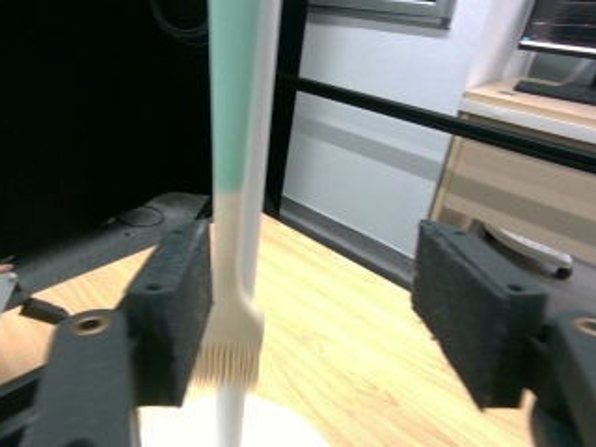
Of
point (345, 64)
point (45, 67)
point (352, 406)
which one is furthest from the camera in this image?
point (345, 64)

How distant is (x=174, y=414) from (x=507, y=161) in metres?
1.313

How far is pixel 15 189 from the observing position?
1339mm

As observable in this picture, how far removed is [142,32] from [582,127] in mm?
1453

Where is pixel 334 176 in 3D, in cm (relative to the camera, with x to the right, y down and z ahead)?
(16.1, -21.3, 183.1)

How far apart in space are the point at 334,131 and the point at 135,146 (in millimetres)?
838

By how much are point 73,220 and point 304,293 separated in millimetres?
1330

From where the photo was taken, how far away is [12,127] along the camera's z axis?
1.252 metres

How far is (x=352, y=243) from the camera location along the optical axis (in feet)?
6.073

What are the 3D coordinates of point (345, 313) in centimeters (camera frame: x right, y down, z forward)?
(6.3, 12.2, 55.0)

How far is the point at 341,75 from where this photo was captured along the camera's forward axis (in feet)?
5.309

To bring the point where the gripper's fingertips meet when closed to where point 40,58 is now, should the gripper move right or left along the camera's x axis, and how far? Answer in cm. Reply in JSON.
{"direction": "left", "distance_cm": 81.9}

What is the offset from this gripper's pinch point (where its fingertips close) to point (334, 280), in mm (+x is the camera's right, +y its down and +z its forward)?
(51, 79, 501)

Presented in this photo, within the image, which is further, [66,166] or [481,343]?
[66,166]

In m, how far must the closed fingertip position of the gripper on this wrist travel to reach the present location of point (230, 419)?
0.171

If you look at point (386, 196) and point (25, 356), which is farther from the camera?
point (386, 196)

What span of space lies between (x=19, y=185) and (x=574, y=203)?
5.913 ft

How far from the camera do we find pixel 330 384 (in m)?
0.446

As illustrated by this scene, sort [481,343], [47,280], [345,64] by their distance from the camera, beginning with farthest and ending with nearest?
[345,64] > [47,280] > [481,343]

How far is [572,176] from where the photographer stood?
1242mm

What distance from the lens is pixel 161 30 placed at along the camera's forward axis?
1.503 meters

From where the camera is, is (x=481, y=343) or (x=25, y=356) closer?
(x=481, y=343)

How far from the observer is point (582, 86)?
5.026ft

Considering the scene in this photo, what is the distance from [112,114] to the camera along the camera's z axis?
149.8 centimetres

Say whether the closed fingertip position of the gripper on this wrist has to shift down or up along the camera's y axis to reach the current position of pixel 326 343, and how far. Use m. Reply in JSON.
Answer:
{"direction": "down", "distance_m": 0.141}

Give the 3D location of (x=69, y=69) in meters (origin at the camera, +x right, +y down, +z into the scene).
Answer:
(-0.765, -0.515, 1.313)

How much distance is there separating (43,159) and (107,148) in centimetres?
23.3
